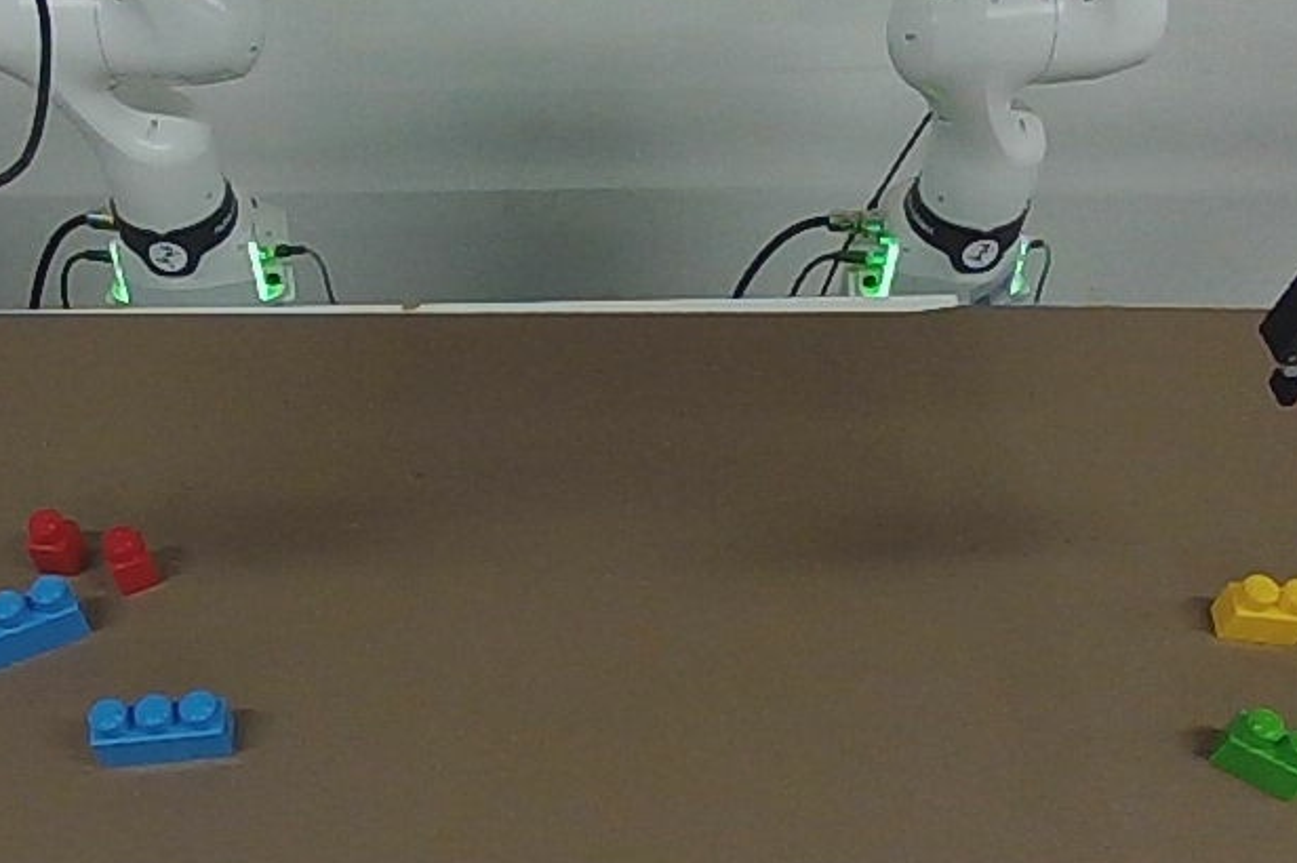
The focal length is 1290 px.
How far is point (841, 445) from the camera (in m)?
1.154
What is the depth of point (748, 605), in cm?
105.3
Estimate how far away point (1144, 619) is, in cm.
104.5
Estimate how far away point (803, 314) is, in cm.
124.7
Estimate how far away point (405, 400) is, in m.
1.174
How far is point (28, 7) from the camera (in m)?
1.081
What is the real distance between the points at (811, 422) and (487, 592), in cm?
34.3
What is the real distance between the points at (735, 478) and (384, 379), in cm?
33.6
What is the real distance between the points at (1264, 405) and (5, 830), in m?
1.119
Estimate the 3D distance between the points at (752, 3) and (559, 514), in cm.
93.0
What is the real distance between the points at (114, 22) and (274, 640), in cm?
54.1
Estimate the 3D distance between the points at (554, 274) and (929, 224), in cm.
84.0
